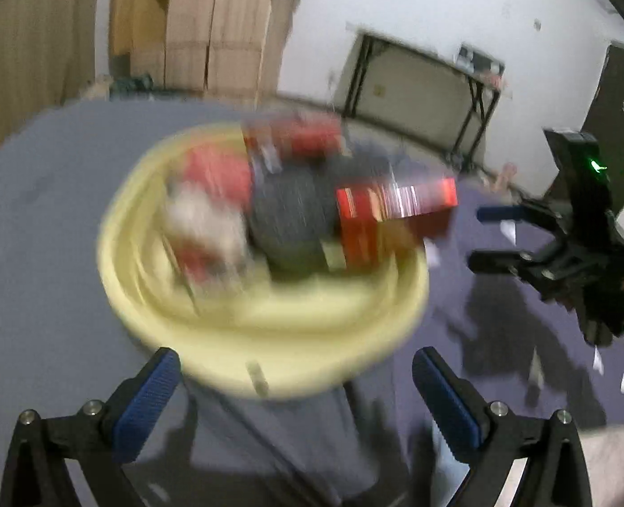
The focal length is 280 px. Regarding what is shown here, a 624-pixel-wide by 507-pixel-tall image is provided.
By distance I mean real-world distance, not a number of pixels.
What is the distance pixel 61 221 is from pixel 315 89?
6.998ft

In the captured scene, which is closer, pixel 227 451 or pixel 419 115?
pixel 227 451

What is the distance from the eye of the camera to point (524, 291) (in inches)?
12.16

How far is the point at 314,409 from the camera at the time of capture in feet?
0.599

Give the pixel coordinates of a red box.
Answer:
(388, 209)

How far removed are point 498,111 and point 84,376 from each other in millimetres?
2647

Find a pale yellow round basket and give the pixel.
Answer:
(164, 307)

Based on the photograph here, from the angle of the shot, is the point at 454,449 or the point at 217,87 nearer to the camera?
the point at 454,449

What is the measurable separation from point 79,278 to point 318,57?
2183mm

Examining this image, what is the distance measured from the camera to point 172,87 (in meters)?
1.538

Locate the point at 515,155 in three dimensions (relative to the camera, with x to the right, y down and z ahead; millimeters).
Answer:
(1833, -898, 1855)

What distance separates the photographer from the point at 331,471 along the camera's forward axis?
0.153 m

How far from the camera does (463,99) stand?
168.5cm

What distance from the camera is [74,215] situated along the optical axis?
229 millimetres

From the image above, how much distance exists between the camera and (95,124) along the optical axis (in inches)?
14.32

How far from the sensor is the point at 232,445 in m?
0.154

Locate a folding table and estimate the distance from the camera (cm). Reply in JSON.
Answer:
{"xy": [474, 78], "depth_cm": 141.0}

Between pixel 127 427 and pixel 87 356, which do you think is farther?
pixel 87 356

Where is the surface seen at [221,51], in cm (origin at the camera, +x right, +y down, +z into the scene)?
(-55.1, -133.1, 136.5)

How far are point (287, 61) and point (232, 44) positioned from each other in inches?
22.04
